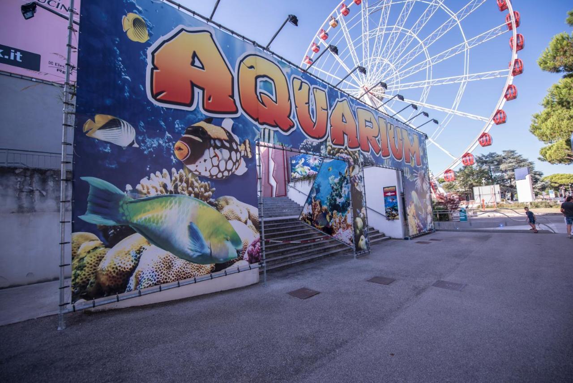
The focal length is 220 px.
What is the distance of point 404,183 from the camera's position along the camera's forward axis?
12.3 m

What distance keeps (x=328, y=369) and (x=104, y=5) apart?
693 cm

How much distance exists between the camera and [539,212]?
2170 cm

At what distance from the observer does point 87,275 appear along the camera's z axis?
12.2 ft

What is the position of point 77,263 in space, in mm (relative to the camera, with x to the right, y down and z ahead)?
(-3444, 1175, 3637)

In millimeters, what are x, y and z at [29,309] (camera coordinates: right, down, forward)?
(-5200, 2380, 4477)

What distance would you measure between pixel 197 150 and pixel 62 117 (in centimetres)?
900

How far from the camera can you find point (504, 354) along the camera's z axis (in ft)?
8.23

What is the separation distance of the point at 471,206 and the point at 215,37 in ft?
145

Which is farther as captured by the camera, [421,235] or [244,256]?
[421,235]

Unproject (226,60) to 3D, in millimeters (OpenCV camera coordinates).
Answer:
(-1526, -3344, 5645)

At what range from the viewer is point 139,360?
271 centimetres

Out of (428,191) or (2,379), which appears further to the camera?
(428,191)

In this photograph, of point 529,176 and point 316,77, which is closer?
point 316,77

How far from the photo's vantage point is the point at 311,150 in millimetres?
7273

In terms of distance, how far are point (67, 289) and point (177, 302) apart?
3521 millimetres

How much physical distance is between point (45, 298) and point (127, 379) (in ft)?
15.9

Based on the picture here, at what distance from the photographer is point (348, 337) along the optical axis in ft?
9.95

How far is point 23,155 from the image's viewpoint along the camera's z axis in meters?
7.61

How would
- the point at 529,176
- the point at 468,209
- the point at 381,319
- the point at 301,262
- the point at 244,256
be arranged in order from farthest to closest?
1. the point at 529,176
2. the point at 468,209
3. the point at 301,262
4. the point at 244,256
5. the point at 381,319

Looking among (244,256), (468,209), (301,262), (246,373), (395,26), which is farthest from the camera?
(468,209)

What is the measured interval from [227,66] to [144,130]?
2.65m

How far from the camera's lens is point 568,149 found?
61.8ft
